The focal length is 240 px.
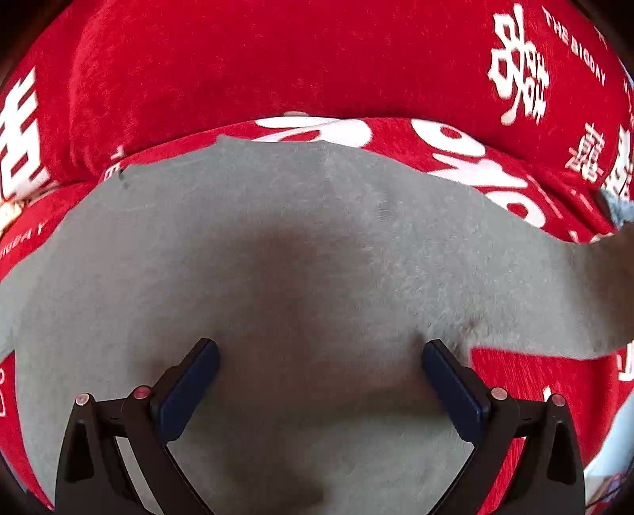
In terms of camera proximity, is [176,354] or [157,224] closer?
[176,354]

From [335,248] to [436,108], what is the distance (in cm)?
24.9

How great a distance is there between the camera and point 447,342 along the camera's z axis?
126 millimetres

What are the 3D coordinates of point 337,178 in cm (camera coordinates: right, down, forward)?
(1.4, -7.1, 18.3)

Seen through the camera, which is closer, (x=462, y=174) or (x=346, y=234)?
(x=346, y=234)

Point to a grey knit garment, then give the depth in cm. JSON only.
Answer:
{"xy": [301, 254], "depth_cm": 15.1}

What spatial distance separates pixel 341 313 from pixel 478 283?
0.102 meters

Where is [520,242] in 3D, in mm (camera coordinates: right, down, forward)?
(186, -25, 168)

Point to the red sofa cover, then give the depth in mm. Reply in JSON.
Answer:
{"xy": [277, 63], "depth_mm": 179}

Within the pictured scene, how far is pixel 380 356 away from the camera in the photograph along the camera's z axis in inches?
4.73

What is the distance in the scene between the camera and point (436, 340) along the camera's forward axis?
0.108 metres

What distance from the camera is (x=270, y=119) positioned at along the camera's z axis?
24.6 centimetres

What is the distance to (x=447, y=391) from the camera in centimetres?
8.3

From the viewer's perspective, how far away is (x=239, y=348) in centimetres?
12.1

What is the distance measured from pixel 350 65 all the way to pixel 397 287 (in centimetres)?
22.8

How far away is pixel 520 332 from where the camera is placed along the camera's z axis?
0.129m

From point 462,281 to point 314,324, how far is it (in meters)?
0.103

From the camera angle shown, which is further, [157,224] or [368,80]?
[368,80]

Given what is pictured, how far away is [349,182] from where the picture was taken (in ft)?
0.595
